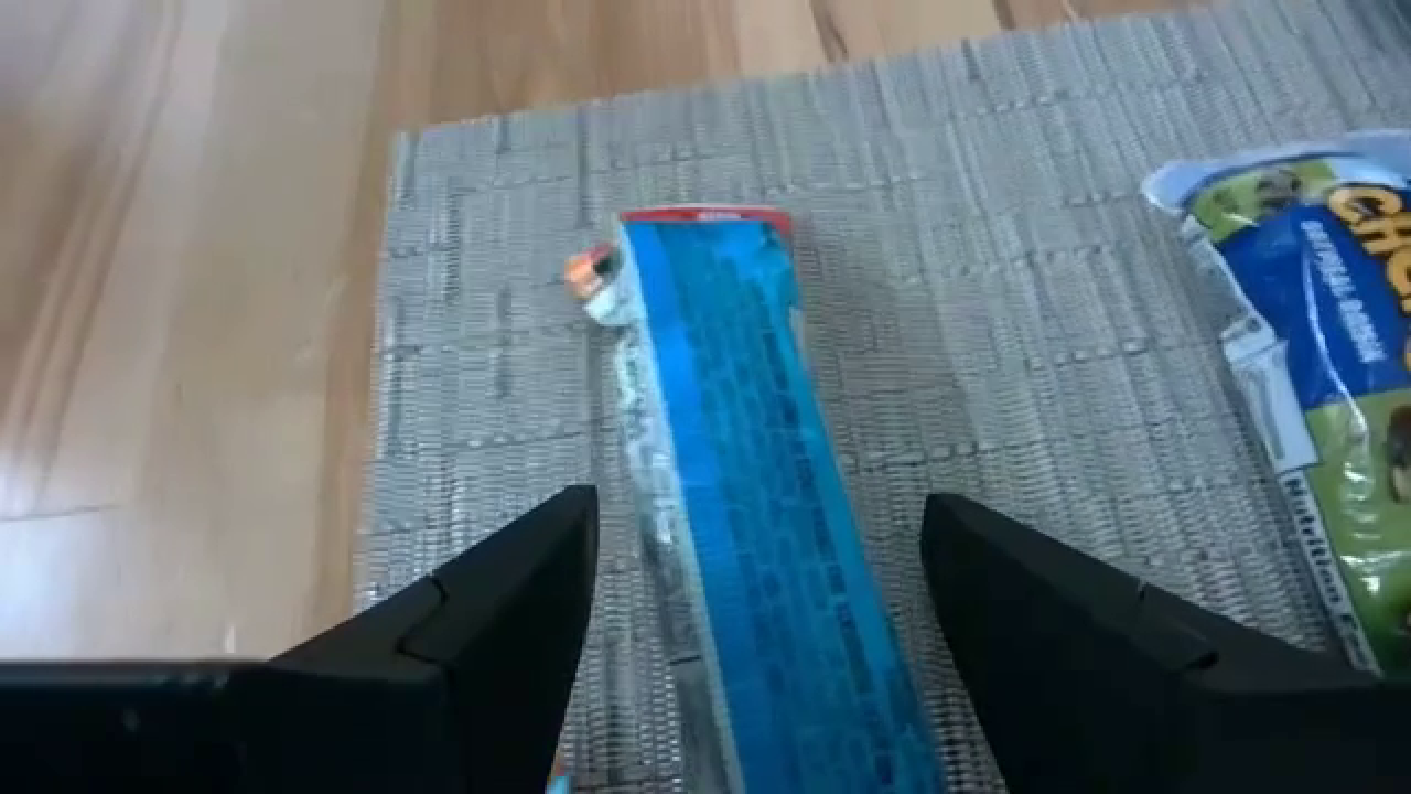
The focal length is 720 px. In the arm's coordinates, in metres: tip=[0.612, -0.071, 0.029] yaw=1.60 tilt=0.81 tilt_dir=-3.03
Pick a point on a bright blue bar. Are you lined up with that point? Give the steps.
Bright blue bar: at (739, 442)
Going straight down, the gripper lands at: (777, 527)
Error right in the image ≈ -0.005 m
Error up in the image ≈ 0.010 m
Image right, in the arm's axes = (cos(yaw), sin(yaw)) = (cos(1.60), sin(1.60)) = (-0.029, 1.000)
Image up, in the arm's axes = (-sin(yaw), cos(yaw)) = (-1.000, -0.029)
Move = error right × image right + error up × image up = -0.005 × (-0.029, 1.000) + 0.010 × (-1.000, -0.029) = (-0.010, -0.005) m
Goal = tip + move = (0.612, -0.071) + (-0.010, -0.005) = (0.602, -0.076) m
Distance to move = √((-0.010)² + (-0.005)²) = 0.011 m
Lined up (within 0.02 m)? 0.011 < 0.02, so yes
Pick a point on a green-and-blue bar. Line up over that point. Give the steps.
Green-and-blue bar: at (1323, 331)
Going straight down, the gripper lands at: (777, 527)
Error right in the image ≈ 0.080 m
Error up in the image ≈ 0.023 m
Image right, in the arm's axes = (cos(yaw), sin(yaw)) = (cos(1.60), sin(1.60)) = (-0.029, 1.000)
Image up, in the arm's axes = (-sin(yaw), cos(yaw)) = (-1.000, -0.029)
Move = error right × image right + error up × image up = 0.080 × (-0.029, 1.000) + 0.023 × (-1.000, -0.029) = (-0.025, 0.079) m
Goal = tip + move = (0.612, -0.071) + (-0.025, 0.079) = (0.587, 0.008) m
Distance to move = √((-0.025)² + 0.079²) = 0.083 m
Lined up to begin with (within 0.02 m)? 0.083 ≥ 0.02, so no
